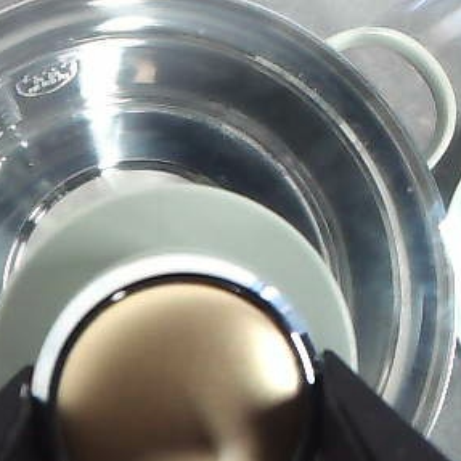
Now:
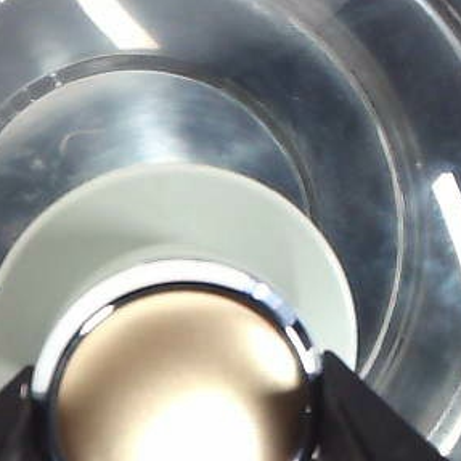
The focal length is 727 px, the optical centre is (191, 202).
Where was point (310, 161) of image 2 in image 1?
hidden
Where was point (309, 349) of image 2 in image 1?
moved
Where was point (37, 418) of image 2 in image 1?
on the gripper
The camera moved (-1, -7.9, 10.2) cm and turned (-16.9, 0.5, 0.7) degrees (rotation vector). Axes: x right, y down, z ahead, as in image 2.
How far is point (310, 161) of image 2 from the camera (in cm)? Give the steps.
Match in image 1: hidden, so can't triangulate
Depth by eye ≈ 28.1 cm
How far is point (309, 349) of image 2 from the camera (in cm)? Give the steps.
Match in image 1: it moved, so can't triangulate
Depth by eye ≈ 11.7 cm
